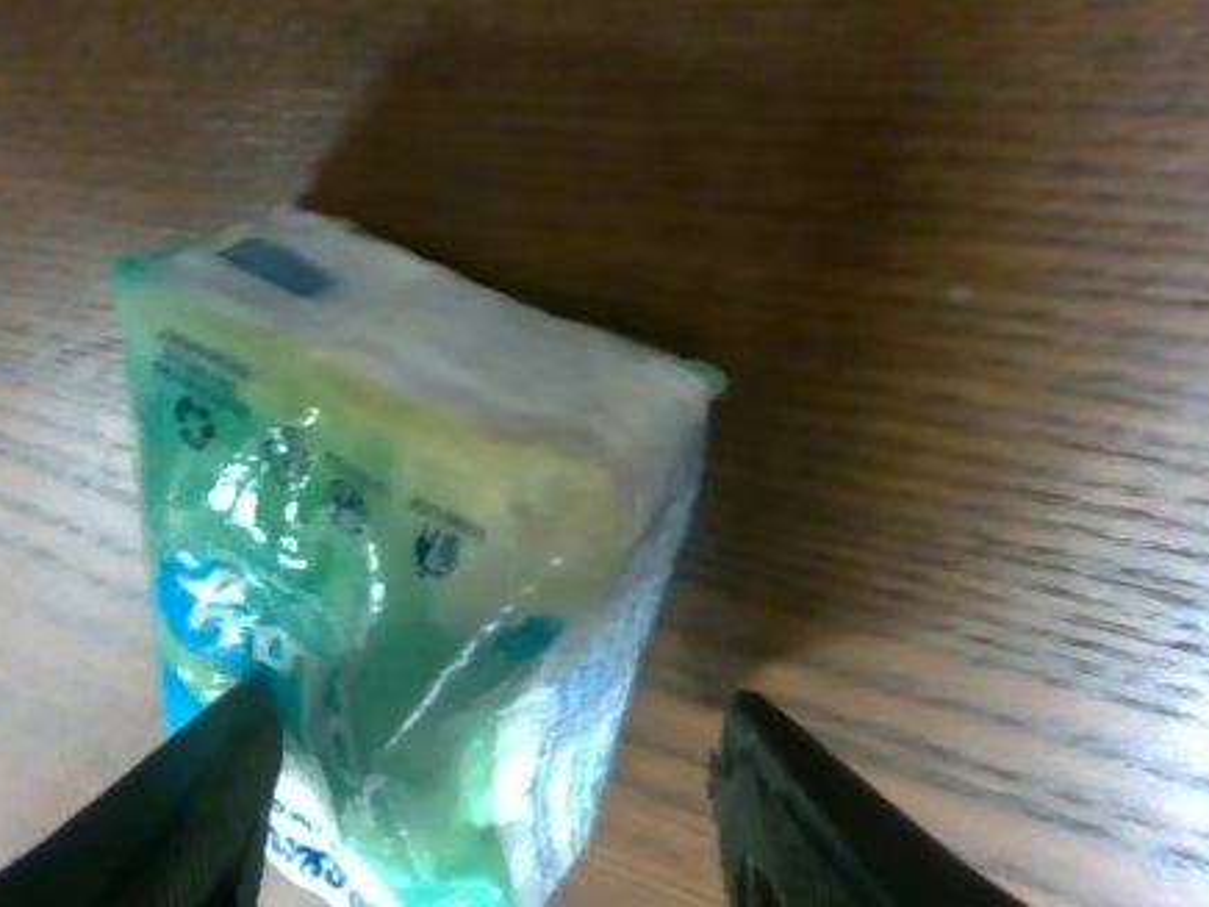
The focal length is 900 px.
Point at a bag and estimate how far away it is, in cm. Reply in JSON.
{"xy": [422, 453], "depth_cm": 7.1}
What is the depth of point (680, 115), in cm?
7.5
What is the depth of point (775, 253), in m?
0.077
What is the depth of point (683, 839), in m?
0.114
